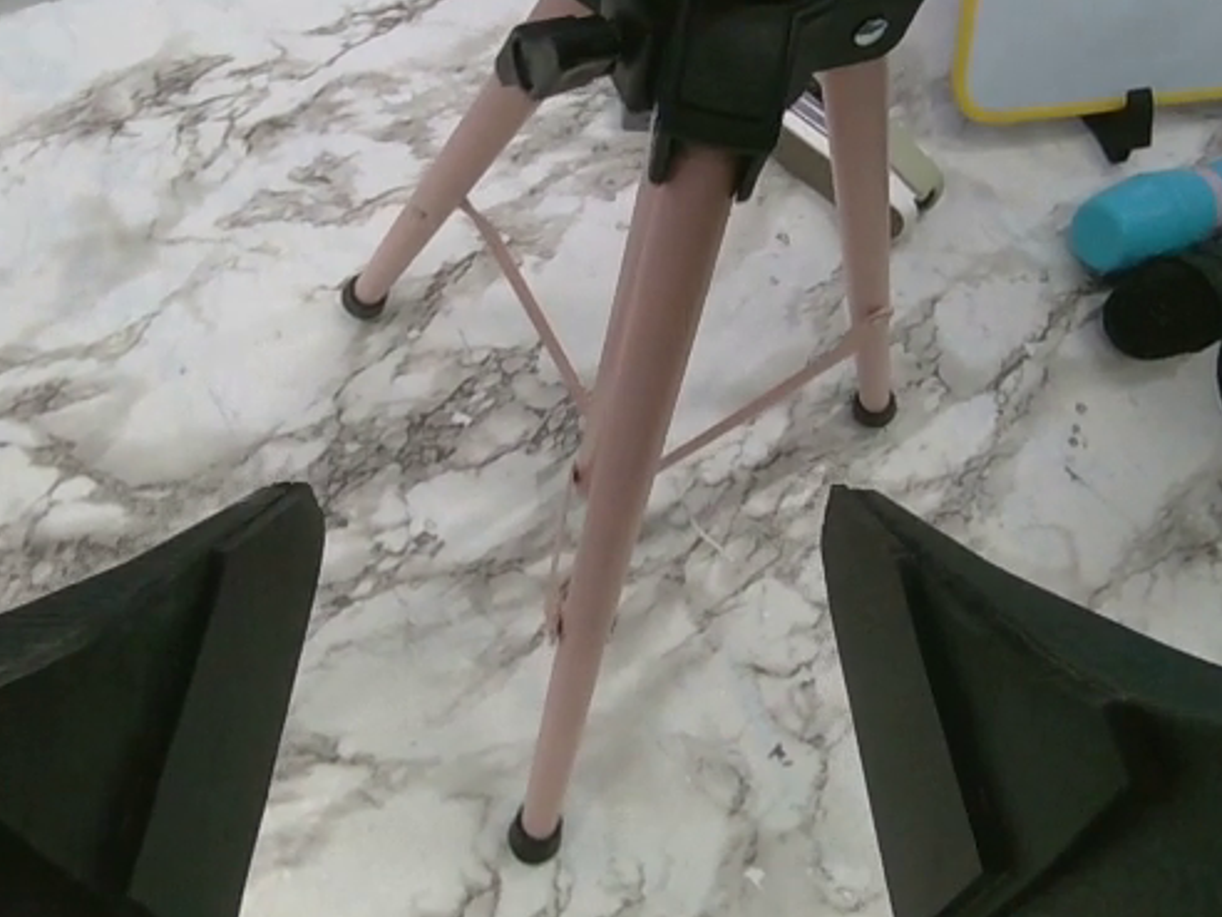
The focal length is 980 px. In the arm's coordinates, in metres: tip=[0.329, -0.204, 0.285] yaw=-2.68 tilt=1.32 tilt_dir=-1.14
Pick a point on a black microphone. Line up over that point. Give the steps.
Black microphone: pixel (1178, 301)
Going straight down, the gripper lands at: (524, 718)
Offset right in the image: about 0.296 m
Offset up in the image: about 0.184 m
Image right, in the arm's axes = (cos(yaw), sin(yaw)) = (cos(-2.68), sin(-2.68)) = (-0.895, -0.445)
Image up, in the arm's axes = (-sin(yaw), cos(yaw)) = (0.445, -0.895)
Move = offset right * image right + offset up * image up = 0.296 * (-0.895, -0.445) + 0.184 * (0.445, -0.895) = (-0.183, -0.296) m
Goal = tip + move = (0.329, -0.204) + (-0.183, -0.296) = (0.146, -0.500) m
Distance to move = sqrt((-0.183)^2 + (-0.296)^2) = 0.348 m
Lined up to begin with (within 0.02 m)? 0.348 >= 0.02, so no
